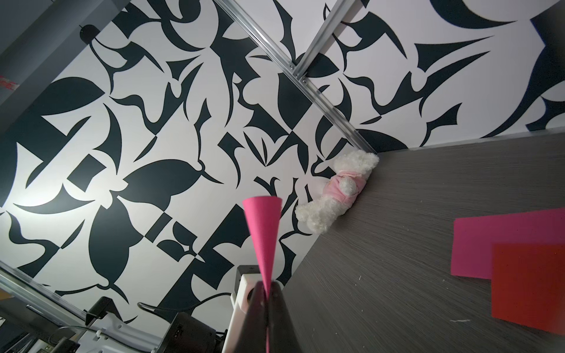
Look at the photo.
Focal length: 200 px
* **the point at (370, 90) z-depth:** 22 inches
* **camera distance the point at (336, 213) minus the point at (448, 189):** 8 inches
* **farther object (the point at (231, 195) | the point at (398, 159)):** the point at (231, 195)
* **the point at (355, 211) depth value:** 24 inches
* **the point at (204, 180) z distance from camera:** 26 inches
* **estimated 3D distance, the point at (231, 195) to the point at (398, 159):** 21 inches
